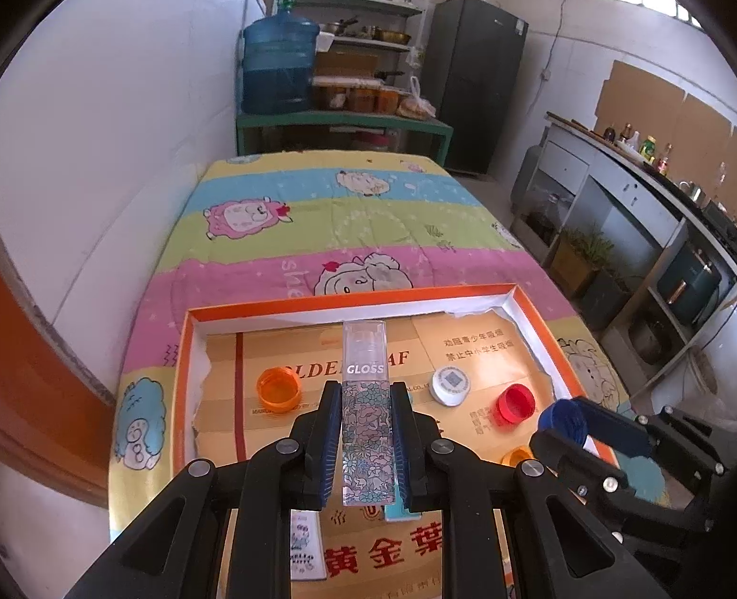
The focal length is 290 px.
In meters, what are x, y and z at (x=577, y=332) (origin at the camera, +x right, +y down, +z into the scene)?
(0.252, 0.036, 0.286)

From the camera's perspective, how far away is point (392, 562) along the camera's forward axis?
12.1 cm

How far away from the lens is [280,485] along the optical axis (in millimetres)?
63

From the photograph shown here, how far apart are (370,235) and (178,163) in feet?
1.095

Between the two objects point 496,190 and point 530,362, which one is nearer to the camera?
point 530,362

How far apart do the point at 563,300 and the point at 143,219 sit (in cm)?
53.4

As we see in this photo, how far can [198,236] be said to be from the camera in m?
0.313

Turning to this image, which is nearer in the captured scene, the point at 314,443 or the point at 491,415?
the point at 314,443

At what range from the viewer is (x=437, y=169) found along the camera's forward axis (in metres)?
0.587

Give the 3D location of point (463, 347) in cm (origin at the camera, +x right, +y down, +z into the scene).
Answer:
(8.3, 4.1, 24.3)

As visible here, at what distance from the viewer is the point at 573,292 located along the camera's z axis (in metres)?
1.149

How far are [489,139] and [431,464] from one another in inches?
97.52

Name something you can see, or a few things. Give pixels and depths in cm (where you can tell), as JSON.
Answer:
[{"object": "clear lip gloss tube", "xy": [366, 364]}, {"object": "orange cap", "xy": [278, 390], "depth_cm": 18.7}, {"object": "orange-rimmed tray", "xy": [354, 300], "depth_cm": 23.2}, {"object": "blue cap", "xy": [558, 416], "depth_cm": 11.3}]

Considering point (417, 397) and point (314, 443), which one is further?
point (417, 397)

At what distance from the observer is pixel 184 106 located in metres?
0.341

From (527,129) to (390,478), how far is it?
2460mm

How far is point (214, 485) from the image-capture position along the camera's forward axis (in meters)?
0.061

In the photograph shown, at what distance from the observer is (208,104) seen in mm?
466
